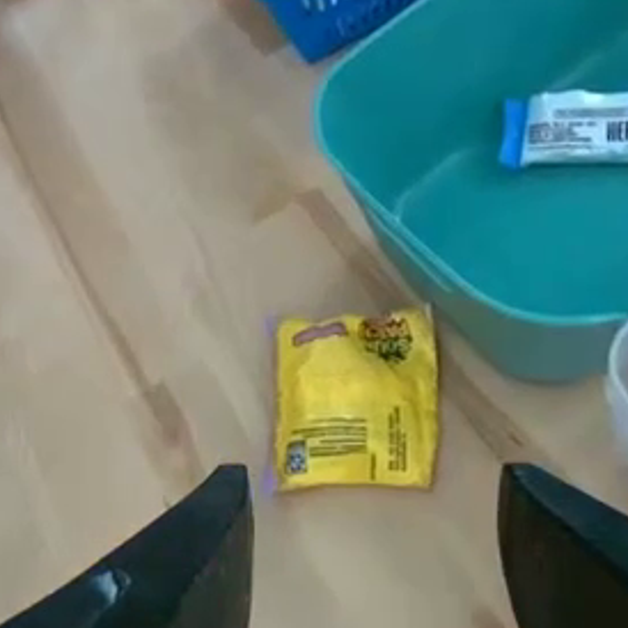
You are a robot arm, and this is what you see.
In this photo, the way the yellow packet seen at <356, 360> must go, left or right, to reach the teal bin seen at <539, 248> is right.
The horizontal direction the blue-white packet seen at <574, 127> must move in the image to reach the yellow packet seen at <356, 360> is left.
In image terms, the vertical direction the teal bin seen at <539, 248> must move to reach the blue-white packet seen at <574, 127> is up.
